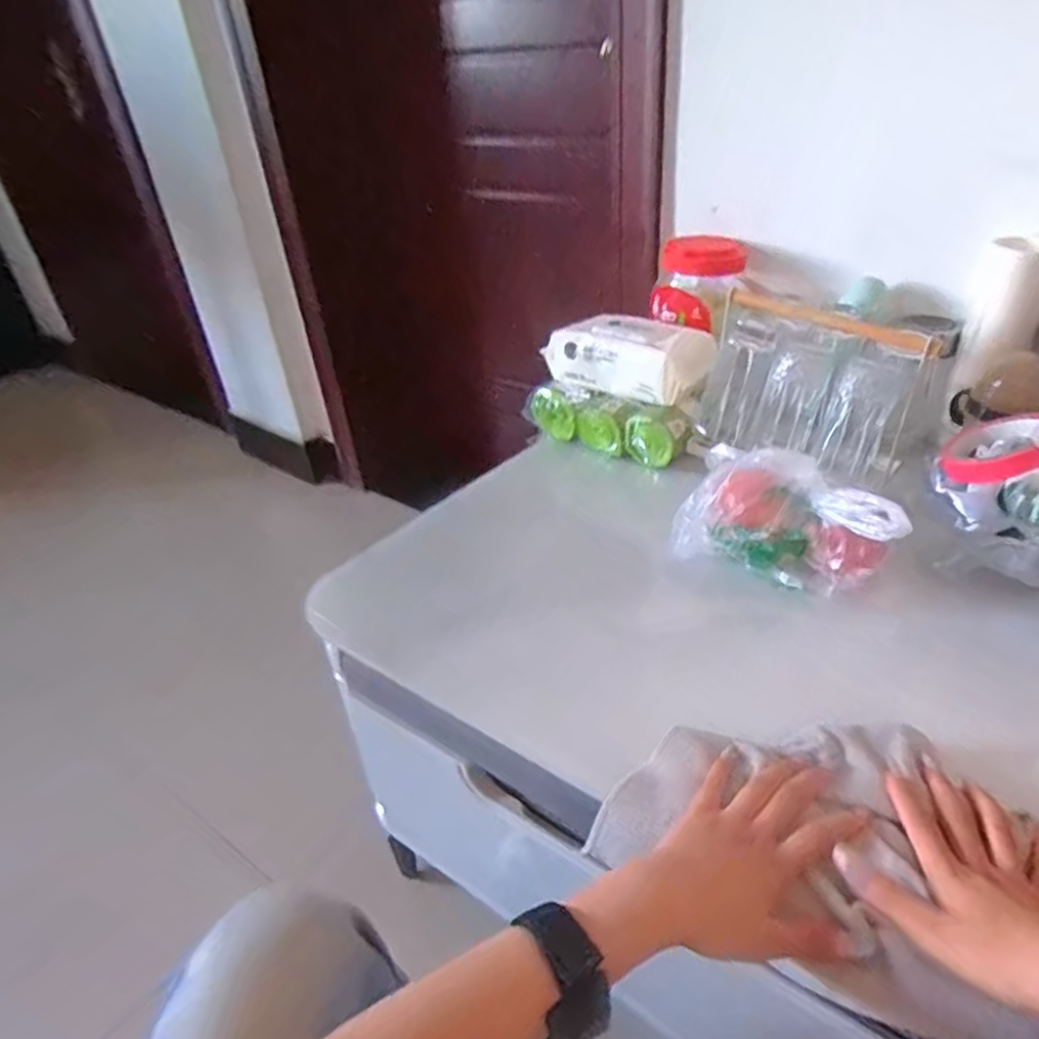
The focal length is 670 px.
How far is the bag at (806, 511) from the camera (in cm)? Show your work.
Opposite edges: (692, 491), (891, 548)
Actual size: about 20.2 cm
Apparent size = sqrt((891 - 692)^2 + (548 - 491)^2) = 207 px
Distance from the camera = focal length * actual size / apparent size = 670 * 20.2 / 207 = 65.4 cm
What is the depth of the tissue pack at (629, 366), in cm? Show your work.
Opposite edges: (549, 339), (707, 375)
Actual size: about 21.4 cm
Apparent size = sqrt((707 - 549)^2 + (375 - 339)^2) = 162 px
Distance from the camera = focal length * actual size / apparent size = 670 * 21.4 / 162 = 88.5 cm
